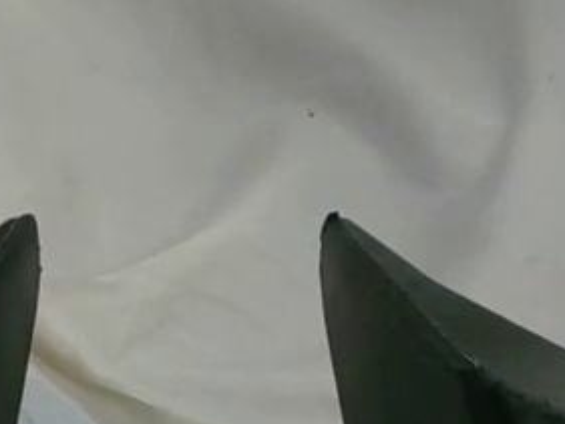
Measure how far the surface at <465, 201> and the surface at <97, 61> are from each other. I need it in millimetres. 120 millimeters
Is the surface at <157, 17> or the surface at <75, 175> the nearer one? the surface at <157, 17>
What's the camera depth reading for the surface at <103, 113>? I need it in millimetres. 246 millimeters
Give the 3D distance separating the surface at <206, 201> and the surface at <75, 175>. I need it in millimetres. 46 millimeters
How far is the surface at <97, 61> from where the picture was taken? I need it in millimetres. 233 millimeters
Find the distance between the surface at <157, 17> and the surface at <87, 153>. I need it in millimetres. 59 millimeters
